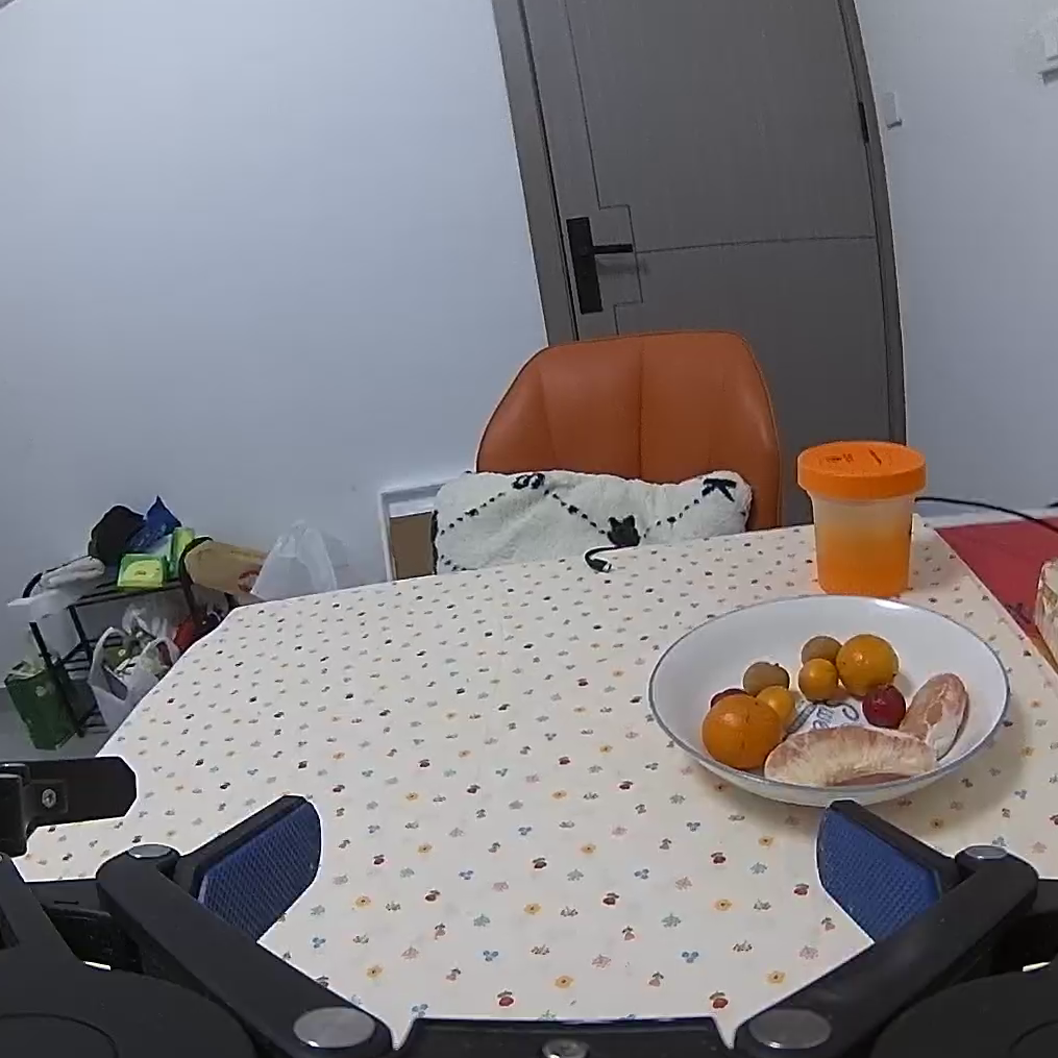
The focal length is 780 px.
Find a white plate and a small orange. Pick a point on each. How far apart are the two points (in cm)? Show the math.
White plate: at (712, 656), depth ~ 48.5 cm
Small orange: at (741, 731), depth ~ 39.1 cm
Offset in the image plane ~ 3.4 cm
Depth offset = 48.5 - 39.1 = 9.4 cm
Straight-line distance = sqrt(offset in the image plane**2 + depth offset**2) = sqrt(3.4**2 + 9.4**2) = 10.0 cm
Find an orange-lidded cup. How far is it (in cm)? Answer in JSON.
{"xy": [863, 486], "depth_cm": 52.7}
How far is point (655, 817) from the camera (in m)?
0.396
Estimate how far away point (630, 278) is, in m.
1.726
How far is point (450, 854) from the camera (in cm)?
39.3
